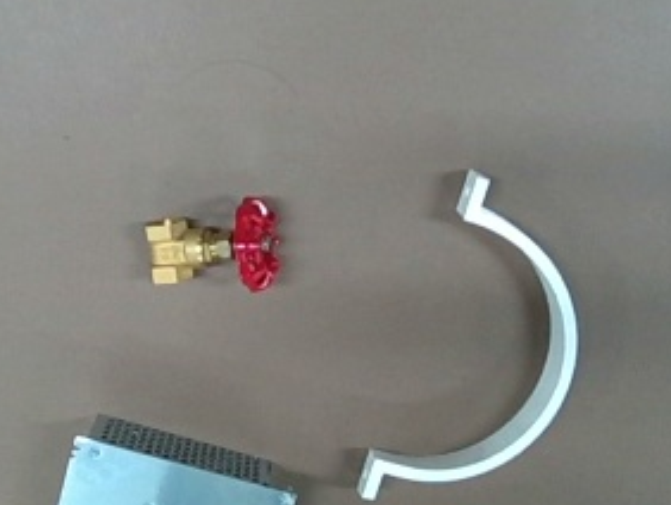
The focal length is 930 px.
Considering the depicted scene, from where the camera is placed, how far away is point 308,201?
1.747ft

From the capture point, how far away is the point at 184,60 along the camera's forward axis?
20.14 inches

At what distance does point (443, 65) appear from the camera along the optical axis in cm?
52.3

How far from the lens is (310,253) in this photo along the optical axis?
0.539 meters

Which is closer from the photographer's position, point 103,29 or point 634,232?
point 103,29

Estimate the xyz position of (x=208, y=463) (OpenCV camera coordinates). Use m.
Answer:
(-0.074, 0.121, 0.533)

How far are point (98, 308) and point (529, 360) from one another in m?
0.256

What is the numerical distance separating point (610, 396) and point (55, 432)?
1.090ft

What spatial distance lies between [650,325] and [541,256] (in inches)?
3.56

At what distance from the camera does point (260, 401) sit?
555 millimetres

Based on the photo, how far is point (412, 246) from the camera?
0.542 m

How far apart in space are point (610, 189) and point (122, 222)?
280 millimetres

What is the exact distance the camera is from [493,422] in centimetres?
56.7

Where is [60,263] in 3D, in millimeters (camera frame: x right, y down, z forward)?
(-161, 6, 529)

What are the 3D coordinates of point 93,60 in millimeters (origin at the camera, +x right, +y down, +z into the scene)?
(-137, -108, 508)

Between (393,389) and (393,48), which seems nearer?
(393,48)

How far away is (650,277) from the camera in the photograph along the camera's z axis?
0.556m

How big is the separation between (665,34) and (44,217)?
1.202 feet

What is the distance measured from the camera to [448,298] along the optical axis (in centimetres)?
55.0

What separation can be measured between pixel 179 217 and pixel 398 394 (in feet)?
0.547

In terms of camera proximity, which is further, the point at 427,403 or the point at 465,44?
the point at 427,403
